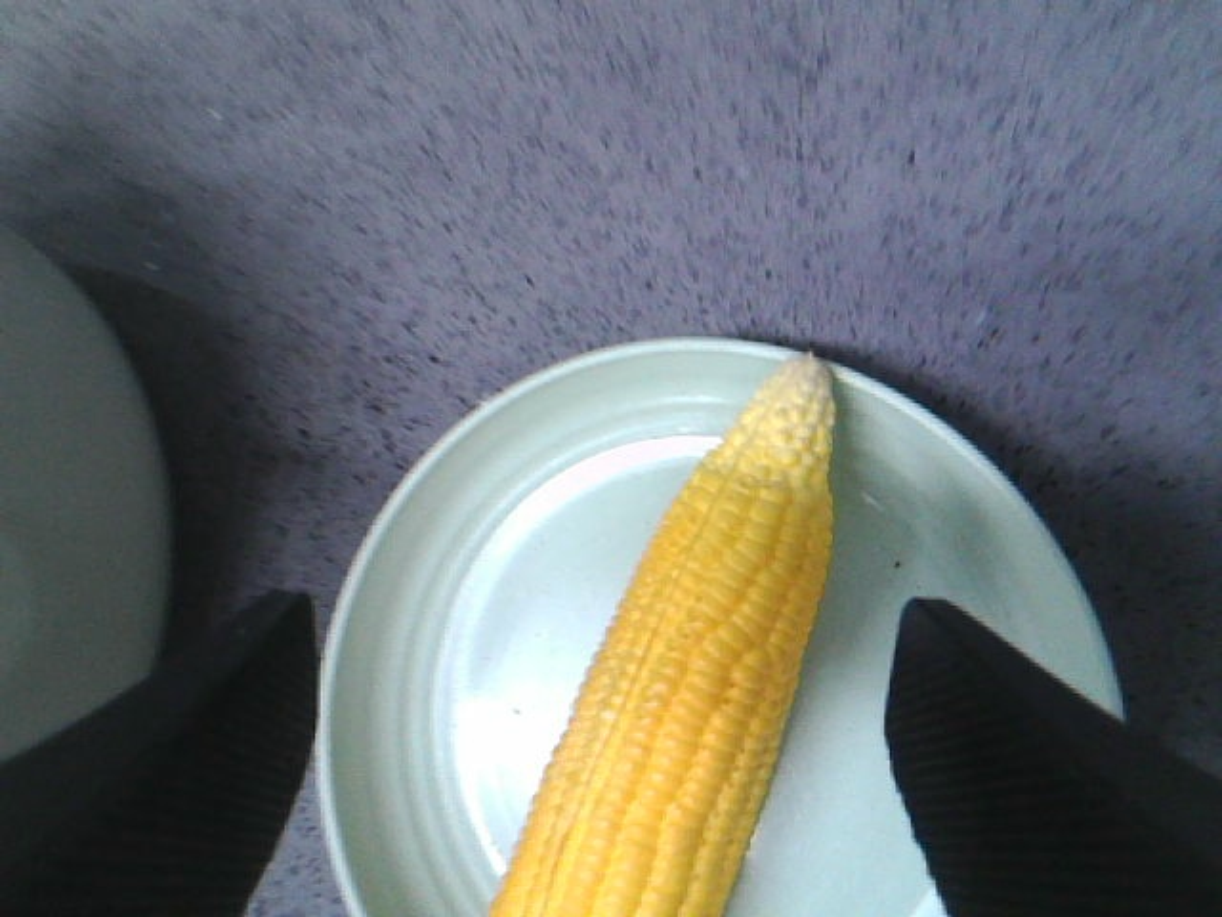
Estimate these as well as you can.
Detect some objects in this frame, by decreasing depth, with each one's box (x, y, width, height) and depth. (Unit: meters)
light green plate: [321, 338, 800, 579]; 0.270 m
yellow corn cob: [491, 355, 343, 562]; 0.211 m

